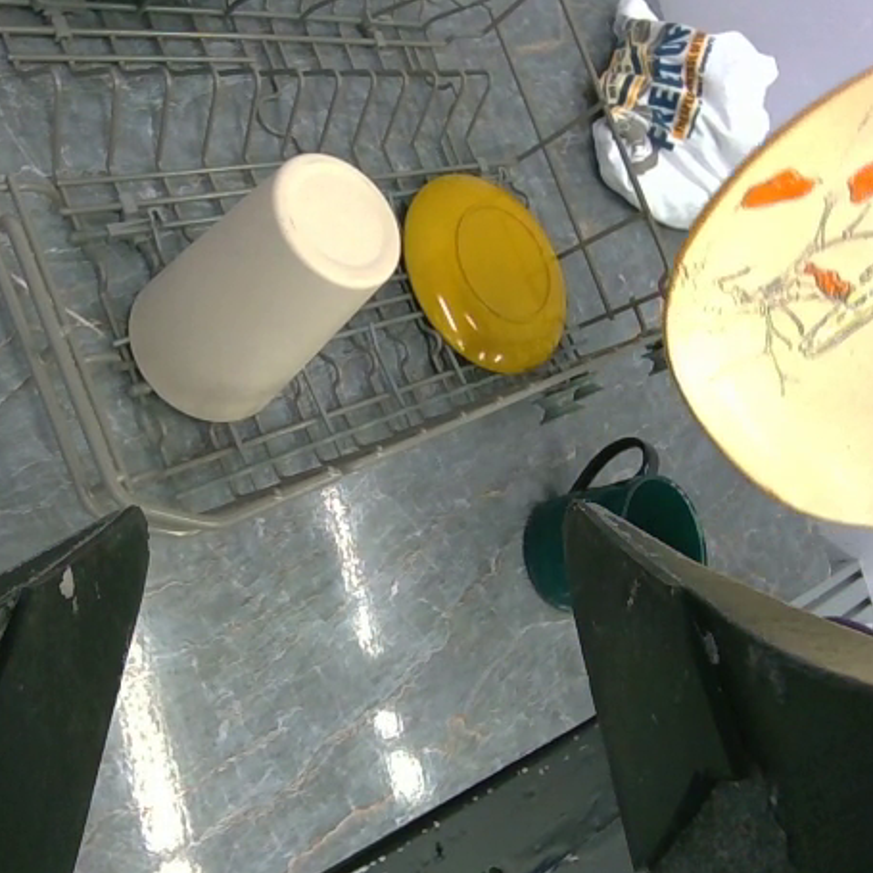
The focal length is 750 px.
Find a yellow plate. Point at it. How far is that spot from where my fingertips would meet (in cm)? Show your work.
Where the fingertips would meet: pixel (353, 518), depth ≈ 14.9 cm
Yellow plate: pixel (486, 275), depth ≈ 51.1 cm
Forward = object depth - fingertip depth = 51.1 - 14.9 = 36.2 cm
Right of the fingertips ≈ 8.6 cm
Down from the fingertips ≈ -12.0 cm
Total distance = √(forward² + right² + down²) = √(36.2² + 8.6² + (-12.0)²) = 39.1 cm
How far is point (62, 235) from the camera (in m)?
0.378
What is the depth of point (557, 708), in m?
0.502
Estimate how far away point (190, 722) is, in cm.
36.0
